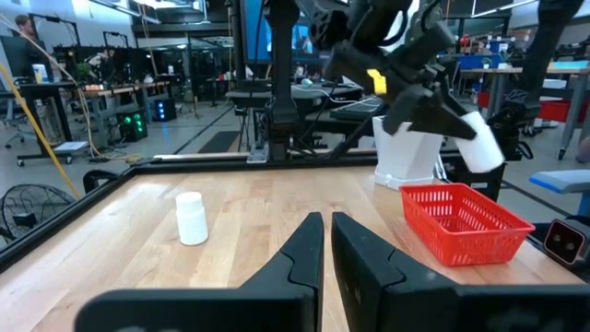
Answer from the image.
From the camera's viewpoint, the farther of the point at (490, 32) and the point at (353, 222) is the point at (490, 32).
From the point at (262, 199) to the point at (521, 208) it is 218.9 cm.
Comparing the point at (262, 199) and the point at (307, 264), the smaller distance from the camera belongs to the point at (307, 264).
Taking depth into account, the point at (147, 24) and the point at (490, 32) are 515.5 cm apart.
